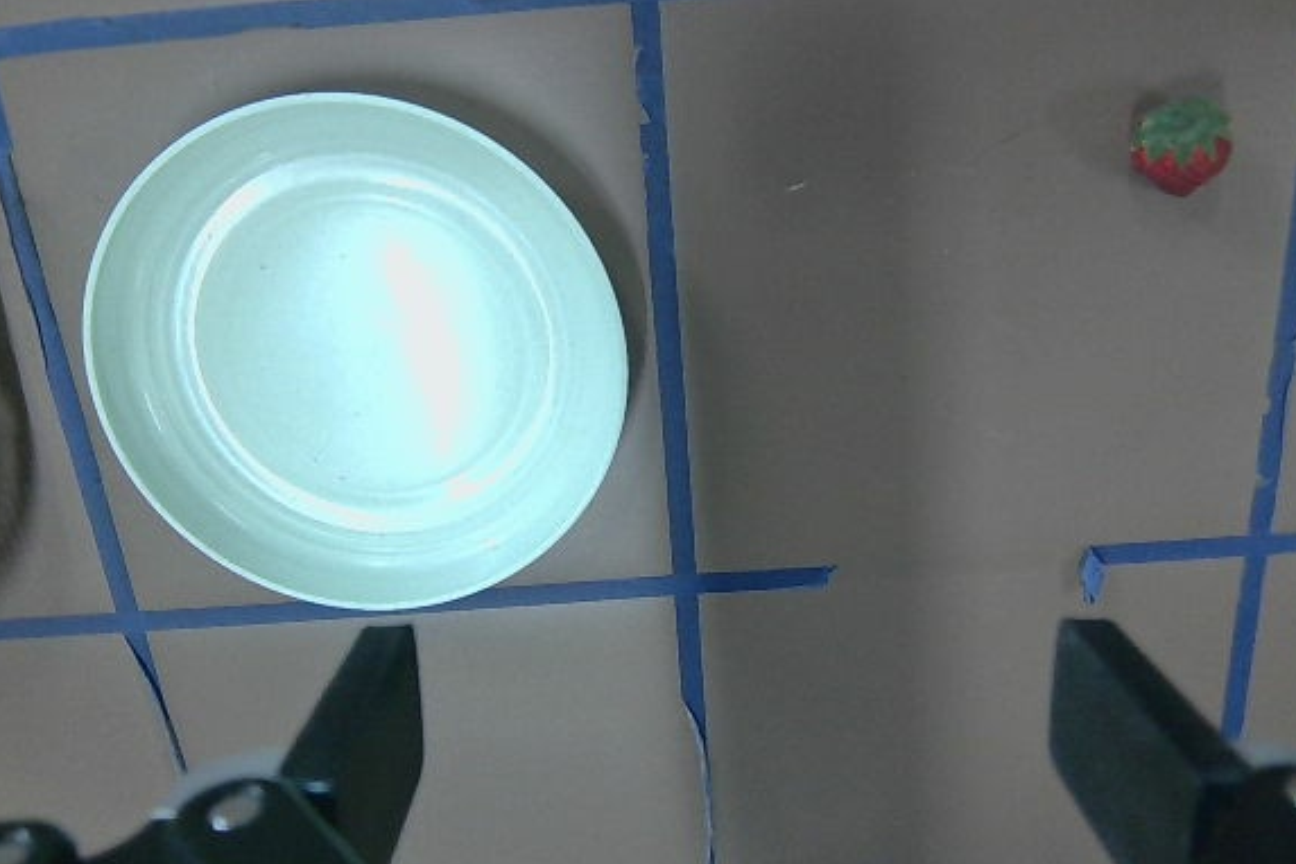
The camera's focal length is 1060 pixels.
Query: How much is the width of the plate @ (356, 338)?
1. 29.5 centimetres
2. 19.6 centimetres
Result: 2
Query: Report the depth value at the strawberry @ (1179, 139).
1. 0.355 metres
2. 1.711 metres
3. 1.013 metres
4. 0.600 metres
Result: 1
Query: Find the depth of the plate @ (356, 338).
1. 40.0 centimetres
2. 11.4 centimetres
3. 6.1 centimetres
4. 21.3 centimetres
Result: 1
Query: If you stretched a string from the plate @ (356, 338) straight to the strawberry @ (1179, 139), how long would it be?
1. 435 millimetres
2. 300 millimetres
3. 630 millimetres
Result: 2
